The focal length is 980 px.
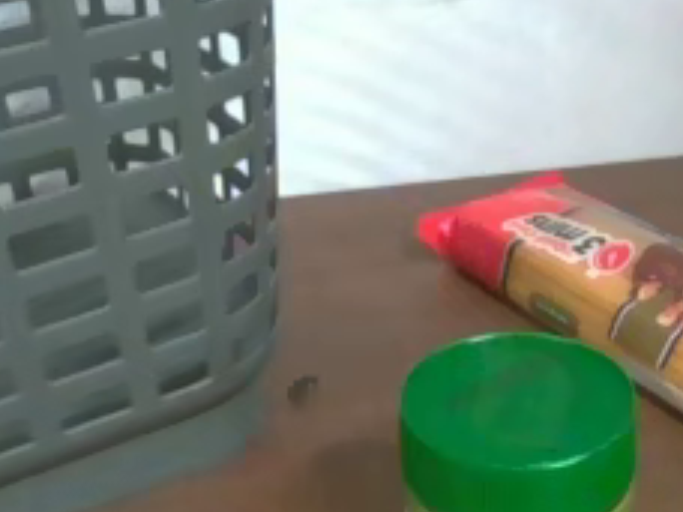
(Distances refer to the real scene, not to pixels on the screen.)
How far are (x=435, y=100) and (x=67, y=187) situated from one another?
346 millimetres

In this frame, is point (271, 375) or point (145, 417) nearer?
point (145, 417)

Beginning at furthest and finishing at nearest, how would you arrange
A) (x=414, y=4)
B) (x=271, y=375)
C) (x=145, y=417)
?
(x=414, y=4)
(x=271, y=375)
(x=145, y=417)

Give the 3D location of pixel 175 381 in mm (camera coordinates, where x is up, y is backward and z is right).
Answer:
(-47, -360, -62)

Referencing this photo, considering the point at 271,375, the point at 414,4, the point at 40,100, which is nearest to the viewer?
the point at 40,100

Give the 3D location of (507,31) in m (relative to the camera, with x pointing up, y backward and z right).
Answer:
(0.134, -0.589, 0.099)

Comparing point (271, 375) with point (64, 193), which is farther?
point (271, 375)

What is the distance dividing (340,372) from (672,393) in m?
0.144

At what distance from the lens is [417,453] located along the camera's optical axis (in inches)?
10.31

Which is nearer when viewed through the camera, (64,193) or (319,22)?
(64,193)

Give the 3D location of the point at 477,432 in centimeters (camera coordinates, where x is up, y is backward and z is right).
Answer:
(-4.7, -25.9, 3.6)

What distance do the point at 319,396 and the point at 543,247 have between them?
12.8 centimetres

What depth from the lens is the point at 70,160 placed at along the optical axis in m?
0.297

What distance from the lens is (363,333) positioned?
47.0 centimetres

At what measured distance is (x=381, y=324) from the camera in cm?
47.4

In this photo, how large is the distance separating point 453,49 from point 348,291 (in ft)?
0.582

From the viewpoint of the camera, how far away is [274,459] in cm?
39.1

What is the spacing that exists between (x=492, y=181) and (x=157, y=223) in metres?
0.343

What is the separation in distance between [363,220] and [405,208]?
30 millimetres

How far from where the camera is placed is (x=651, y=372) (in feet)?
1.292

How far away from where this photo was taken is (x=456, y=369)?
0.285 meters

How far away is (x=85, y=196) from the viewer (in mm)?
300

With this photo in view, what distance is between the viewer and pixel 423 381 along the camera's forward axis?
0.282m
